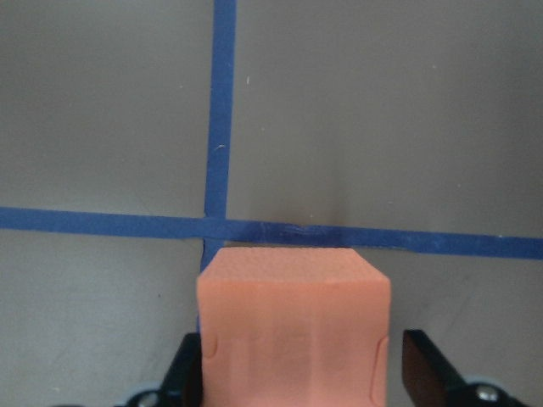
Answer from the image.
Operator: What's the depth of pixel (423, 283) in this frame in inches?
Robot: Around 7.1 in.
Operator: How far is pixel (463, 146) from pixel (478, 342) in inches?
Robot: Close to 3.5 in.
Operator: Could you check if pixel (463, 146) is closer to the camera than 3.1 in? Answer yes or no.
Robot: no
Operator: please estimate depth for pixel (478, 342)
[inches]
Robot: About 7.1 in.
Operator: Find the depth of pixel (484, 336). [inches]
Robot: I'd estimate 7.1 in.
